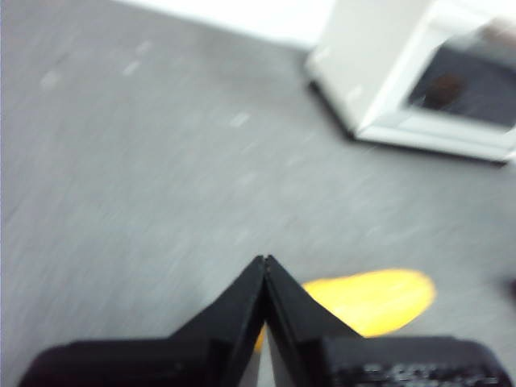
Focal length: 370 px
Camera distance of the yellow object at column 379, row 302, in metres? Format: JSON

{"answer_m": 0.248}

